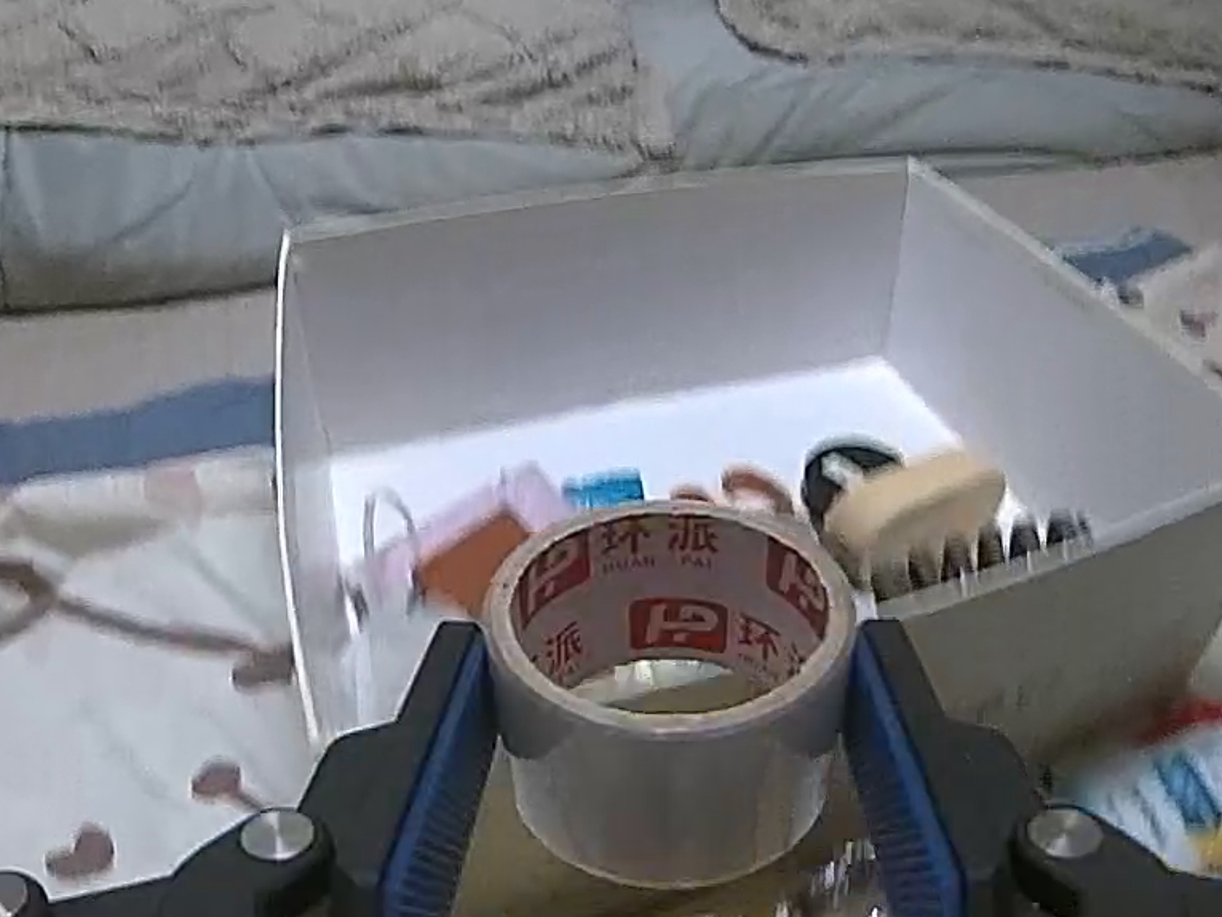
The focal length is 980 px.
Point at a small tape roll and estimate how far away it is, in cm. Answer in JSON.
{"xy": [665, 801], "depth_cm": 10.3}
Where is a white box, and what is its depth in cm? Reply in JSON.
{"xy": [673, 333], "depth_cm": 48.0}
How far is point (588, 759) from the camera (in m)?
0.10
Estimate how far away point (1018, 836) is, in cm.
7.5
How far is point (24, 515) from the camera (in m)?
0.36
